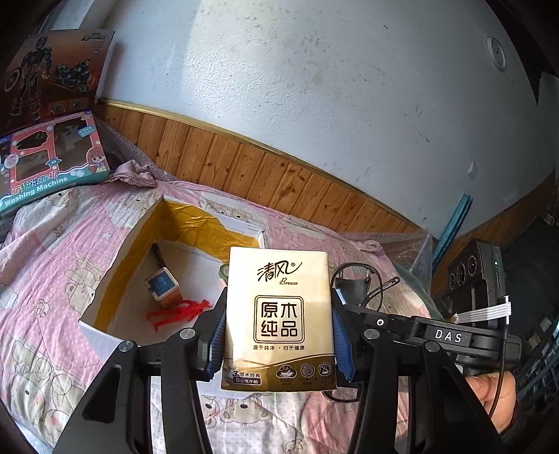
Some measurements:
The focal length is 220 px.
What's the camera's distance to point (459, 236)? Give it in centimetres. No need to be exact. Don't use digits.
one hundred eleven centimetres

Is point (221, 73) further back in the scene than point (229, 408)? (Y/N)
Y

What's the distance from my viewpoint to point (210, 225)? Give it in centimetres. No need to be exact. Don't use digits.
forty-three centimetres

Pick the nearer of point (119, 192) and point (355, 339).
point (355, 339)

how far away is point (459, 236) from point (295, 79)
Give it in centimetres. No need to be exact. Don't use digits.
one hundred forty-two centimetres

